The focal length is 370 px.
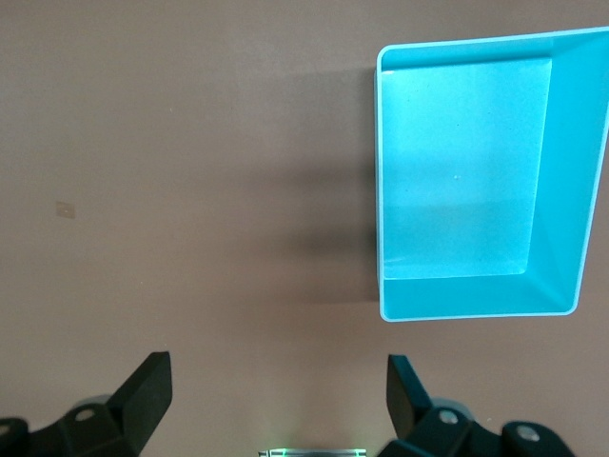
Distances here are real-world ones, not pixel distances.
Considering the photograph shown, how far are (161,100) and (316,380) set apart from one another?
48.8cm

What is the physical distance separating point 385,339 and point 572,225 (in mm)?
301

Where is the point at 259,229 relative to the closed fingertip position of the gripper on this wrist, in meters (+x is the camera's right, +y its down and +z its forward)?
(-0.059, -0.060, 0.375)

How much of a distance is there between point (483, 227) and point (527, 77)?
201 millimetres

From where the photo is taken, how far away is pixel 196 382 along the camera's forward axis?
622 mm

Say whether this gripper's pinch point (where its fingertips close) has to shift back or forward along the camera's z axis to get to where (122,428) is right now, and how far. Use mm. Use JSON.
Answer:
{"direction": "back", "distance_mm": 51}

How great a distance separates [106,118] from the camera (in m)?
0.502

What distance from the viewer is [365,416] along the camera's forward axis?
626 millimetres

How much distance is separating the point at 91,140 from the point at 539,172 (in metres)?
0.621

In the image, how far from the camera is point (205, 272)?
56.3 cm

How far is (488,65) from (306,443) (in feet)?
2.159

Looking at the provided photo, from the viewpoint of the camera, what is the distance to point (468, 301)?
19.51 inches

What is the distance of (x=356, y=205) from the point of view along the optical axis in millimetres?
523

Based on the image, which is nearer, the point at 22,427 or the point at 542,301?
the point at 22,427

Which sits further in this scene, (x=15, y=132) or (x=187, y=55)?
(x=15, y=132)

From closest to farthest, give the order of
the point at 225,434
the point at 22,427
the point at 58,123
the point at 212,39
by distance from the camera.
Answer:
1. the point at 22,427
2. the point at 212,39
3. the point at 58,123
4. the point at 225,434

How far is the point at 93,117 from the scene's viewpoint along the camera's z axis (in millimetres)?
502

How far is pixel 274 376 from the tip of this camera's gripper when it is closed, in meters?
0.486

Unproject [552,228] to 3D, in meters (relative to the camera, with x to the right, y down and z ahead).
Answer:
(0.323, -0.001, 0.480)

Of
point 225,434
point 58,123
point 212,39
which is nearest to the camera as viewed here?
point 212,39

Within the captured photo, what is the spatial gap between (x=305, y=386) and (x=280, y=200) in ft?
1.043

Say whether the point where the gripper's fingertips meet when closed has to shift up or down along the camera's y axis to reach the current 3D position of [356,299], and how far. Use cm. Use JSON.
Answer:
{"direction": "down", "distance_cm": 4.6}

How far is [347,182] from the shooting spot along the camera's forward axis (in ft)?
1.685

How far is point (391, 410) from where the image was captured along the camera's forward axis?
139mm

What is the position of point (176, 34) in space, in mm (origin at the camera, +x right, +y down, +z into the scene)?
(-167, -250, 467)

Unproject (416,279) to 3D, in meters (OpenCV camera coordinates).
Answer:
(0.164, 0.074, 0.552)

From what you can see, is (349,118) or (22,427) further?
(349,118)
